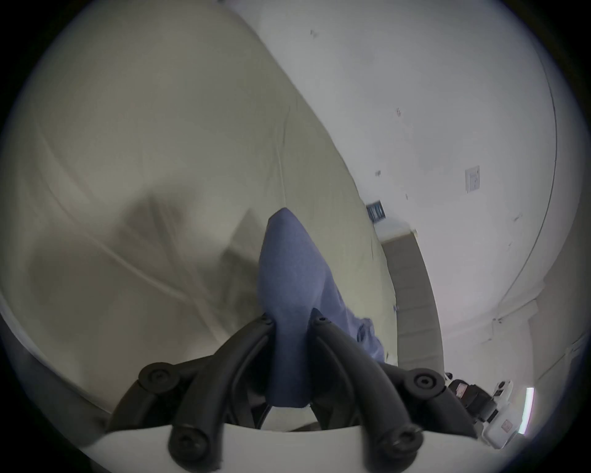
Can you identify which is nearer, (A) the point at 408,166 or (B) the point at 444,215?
(A) the point at 408,166

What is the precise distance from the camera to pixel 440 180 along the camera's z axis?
96.4 cm

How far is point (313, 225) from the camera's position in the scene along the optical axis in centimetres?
31.7

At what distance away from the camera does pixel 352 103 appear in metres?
0.783

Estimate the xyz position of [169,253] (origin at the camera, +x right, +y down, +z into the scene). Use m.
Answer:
(-0.090, 0.012, 0.104)

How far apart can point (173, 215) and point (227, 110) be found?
18.0 cm

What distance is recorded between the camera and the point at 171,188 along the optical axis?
114 mm

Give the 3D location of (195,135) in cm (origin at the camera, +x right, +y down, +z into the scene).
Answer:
(-10.3, -10.5, 14.1)

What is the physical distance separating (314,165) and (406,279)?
3.453 feet

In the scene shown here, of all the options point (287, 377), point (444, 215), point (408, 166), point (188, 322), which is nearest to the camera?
point (287, 377)

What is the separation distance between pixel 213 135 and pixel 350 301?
1.331 feet

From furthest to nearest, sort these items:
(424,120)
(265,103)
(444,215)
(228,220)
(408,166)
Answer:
(444,215) > (408,166) > (424,120) > (265,103) > (228,220)

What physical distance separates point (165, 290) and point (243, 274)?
73 millimetres

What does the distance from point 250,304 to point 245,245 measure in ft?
0.188

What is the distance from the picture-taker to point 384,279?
89.6cm

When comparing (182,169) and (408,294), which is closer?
(182,169)

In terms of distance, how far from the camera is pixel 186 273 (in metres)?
0.111

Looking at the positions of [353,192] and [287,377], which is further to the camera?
[353,192]

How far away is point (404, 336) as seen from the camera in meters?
0.780

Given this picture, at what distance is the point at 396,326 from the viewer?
2.751 ft

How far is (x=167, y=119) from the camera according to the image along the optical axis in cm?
11.3

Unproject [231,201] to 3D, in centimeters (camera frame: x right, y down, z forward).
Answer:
(-6.5, -3.6, 16.7)
